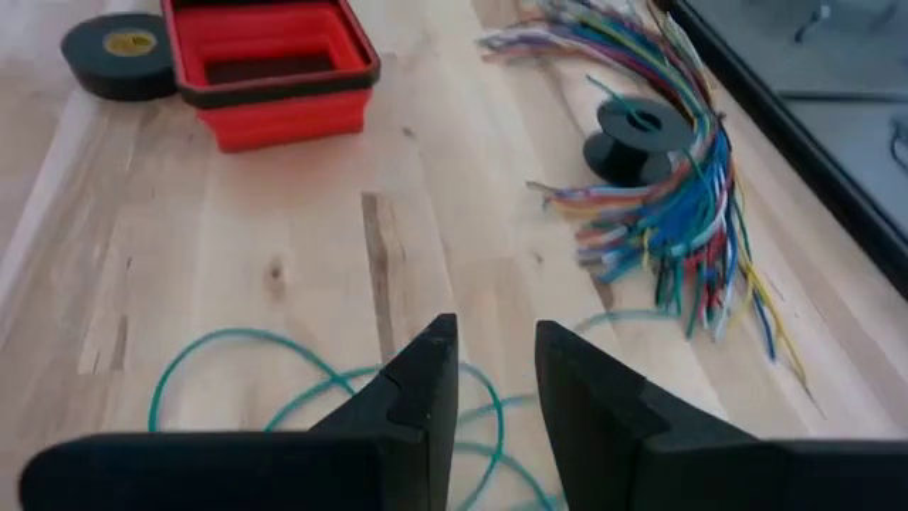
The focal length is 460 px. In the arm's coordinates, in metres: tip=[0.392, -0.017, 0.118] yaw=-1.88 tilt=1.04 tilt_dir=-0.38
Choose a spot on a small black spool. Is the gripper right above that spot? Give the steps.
Small black spool: at (626, 151)
Spot straight below the gripper: (445, 468)
Offset right in the image ≈ 0.122 m
Offset up in the image ≈ 0.208 m
Image right, in the arm's axes = (cos(yaw), sin(yaw)) = (cos(-1.88), sin(-1.88)) = (-0.304, -0.953)
Image up, in the arm's axes = (-sin(yaw), cos(yaw)) = (0.953, -0.304)
Move = offset right * image right + offset up * image up = 0.122 * (-0.304, -0.953) + 0.208 * (0.953, -0.304) = (0.161, -0.179) m
New position = tip + move = (0.392, -0.017) + (0.161, -0.179) = (0.553, -0.196) m
Distance to move = sqrt(0.161^2 + (-0.179)^2) = 0.241 m
Lined up (within 0.02 m)? 0.241 >= 0.02, so no
